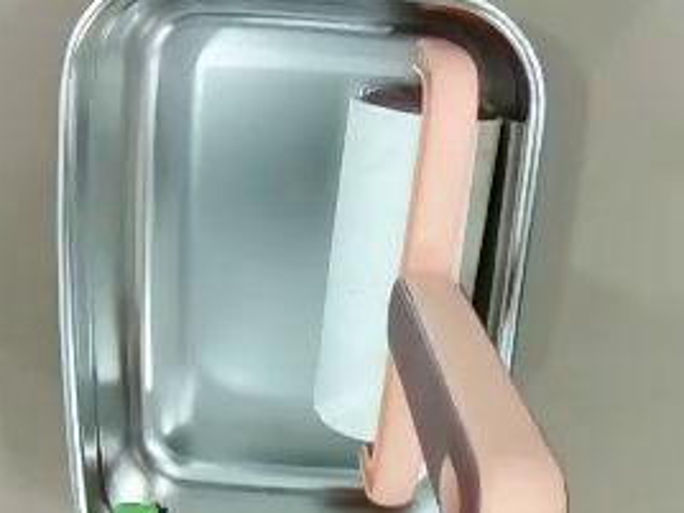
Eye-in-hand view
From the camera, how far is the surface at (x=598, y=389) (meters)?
Depth: 0.318 meters.
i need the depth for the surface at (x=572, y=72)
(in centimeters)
Maybe 28.8 centimeters.
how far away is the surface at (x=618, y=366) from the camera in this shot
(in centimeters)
Roughly 31.6 centimeters from the viewpoint.
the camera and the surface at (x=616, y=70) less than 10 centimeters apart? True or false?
false
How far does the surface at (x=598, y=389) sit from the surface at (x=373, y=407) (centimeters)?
They're about 9.6 centimeters apart.
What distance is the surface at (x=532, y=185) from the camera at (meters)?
Somewhere near 0.240 meters.
